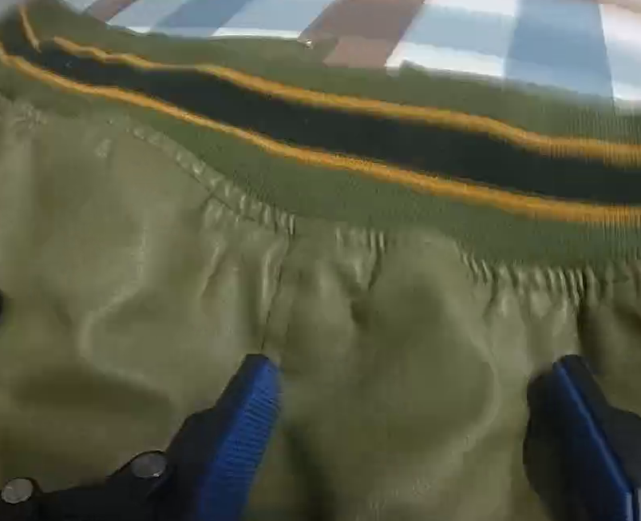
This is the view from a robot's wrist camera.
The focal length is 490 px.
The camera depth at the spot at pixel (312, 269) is 5.3 inches.
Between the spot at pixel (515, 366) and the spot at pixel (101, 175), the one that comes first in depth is the spot at pixel (515, 366).
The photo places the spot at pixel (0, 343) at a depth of 5.0 inches.
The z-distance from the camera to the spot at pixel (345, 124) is 6.3 inches.
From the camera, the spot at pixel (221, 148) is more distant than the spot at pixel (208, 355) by 1.5 inches.
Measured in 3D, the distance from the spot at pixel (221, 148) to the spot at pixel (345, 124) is 1.7 inches.
